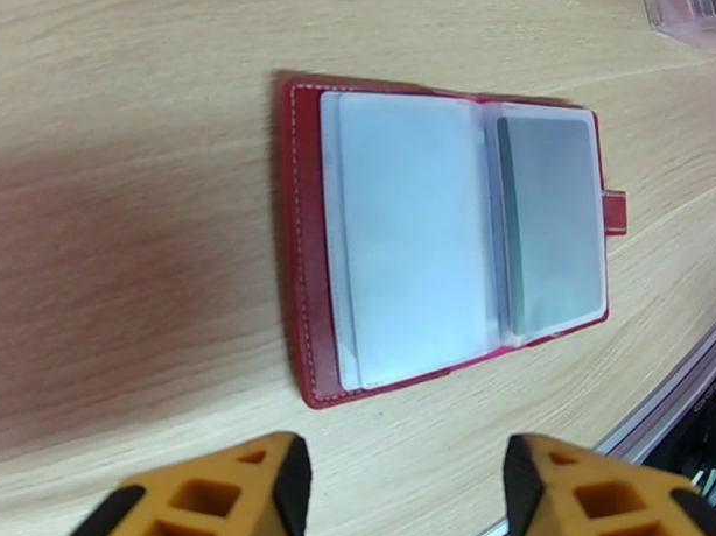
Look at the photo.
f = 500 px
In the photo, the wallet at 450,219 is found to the right of the gripper.
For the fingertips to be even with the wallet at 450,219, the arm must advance 9 cm.
